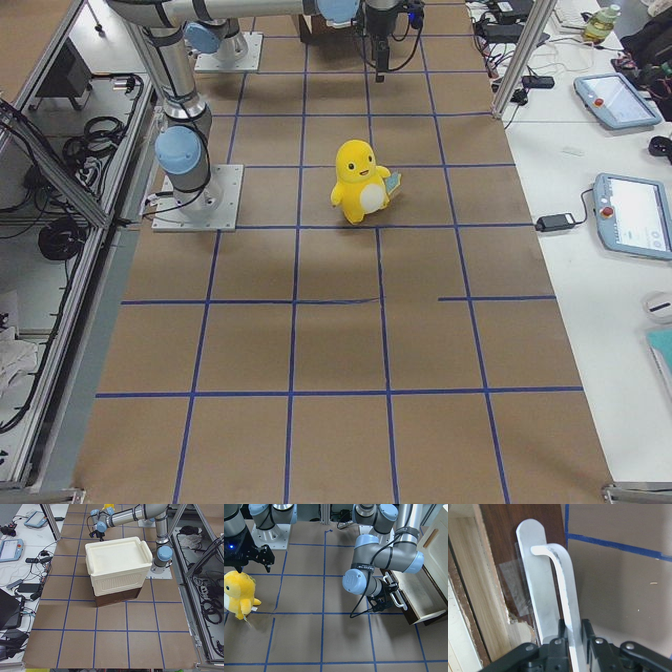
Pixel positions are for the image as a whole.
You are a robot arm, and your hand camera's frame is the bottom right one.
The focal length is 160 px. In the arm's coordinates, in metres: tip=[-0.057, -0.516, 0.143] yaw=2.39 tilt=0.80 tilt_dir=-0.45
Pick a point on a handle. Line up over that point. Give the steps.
Handle: at (565, 591)
Spot straight below the gripper: (638, 584)
Error right in the picture ≈ 0.006 m, after correcting for the viewing angle (in raw pixels, the point is left of the landing spot)
Error up in the picture ≈ 0.046 m, after correcting for the viewing angle (in raw pixels, the point is below the landing spot)
Picture right, in the arm's axes = (cos(yaw), sin(yaw)) = (cos(2.39), sin(2.39)) = (-0.731, 0.683)
Picture up, in the arm's axes = (-sin(yaw), cos(yaw)) = (-0.683, -0.731)
Move = error right × picture right + error up × picture up = 0.006 × (-0.731, 0.683) + 0.046 × (-0.683, -0.731) = (-0.036, -0.030) m
Target = tip + move = (-0.057, -0.516) + (-0.036, -0.030) = (-0.093, -0.546) m
Distance to move = √((-0.036)² + (-0.030)²) = 0.047 m
Lined up before moving (within 0.02 m)? 0.047 ≥ 0.02, so no
